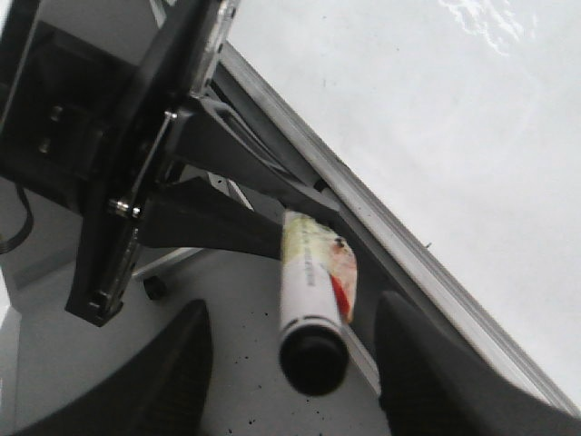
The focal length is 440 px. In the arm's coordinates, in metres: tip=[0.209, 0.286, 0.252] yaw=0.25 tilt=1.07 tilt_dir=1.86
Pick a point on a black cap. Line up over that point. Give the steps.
Black cap: pixel (312, 362)
Spot straight below the gripper: (296, 329)
Gap right in the image ≈ 0.004 m
Gap up in the image ≈ -0.017 m
Image right, in the arm's axes = (cos(yaw), sin(yaw)) = (cos(0.25), sin(0.25)) = (0.969, 0.247)
Image up, in the arm's axes = (-sin(yaw), cos(yaw)) = (-0.247, 0.969)
Move = gap right × image right + gap up × image up = 0.004 × (0.969, 0.247) + (-0.017) × (-0.247, 0.969) = (0.008, -0.015) m
Target = tip + move = (0.209, 0.286) + (0.008, -0.015) = (0.217, 0.271) m
Distance to move = √(0.008² + (-0.015)²) = 0.017 m
Lined up before the move (within 0.02 m)? 0.017 < 0.02, so yes
